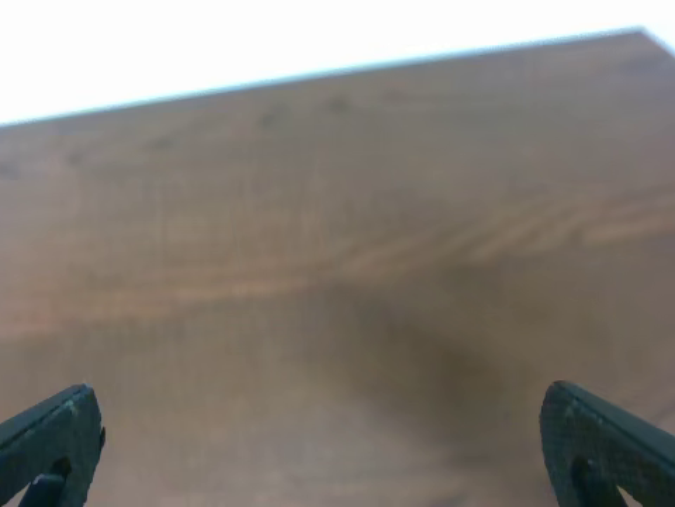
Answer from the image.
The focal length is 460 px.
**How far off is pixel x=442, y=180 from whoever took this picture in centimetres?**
approx. 48.8 cm

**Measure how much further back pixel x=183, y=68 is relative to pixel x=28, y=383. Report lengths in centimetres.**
approx. 24.0 cm

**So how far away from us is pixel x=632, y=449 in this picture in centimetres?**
approx. 7.1 cm

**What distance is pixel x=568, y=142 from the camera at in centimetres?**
approx. 51.6 cm

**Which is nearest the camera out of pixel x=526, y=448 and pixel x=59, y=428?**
pixel x=59, y=428

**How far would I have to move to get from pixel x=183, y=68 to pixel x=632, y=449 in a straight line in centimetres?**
approx. 65.0 cm

